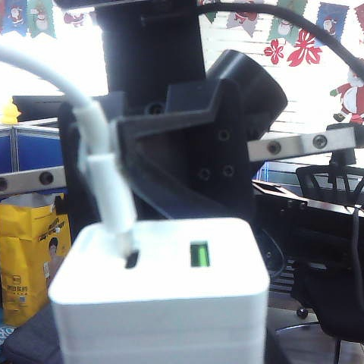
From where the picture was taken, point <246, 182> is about 14.6 centimetres away.
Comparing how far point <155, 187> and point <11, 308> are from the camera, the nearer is point <155, 187>.
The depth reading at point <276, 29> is 174.9 centimetres.
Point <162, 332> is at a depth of 7.2 centimetres.
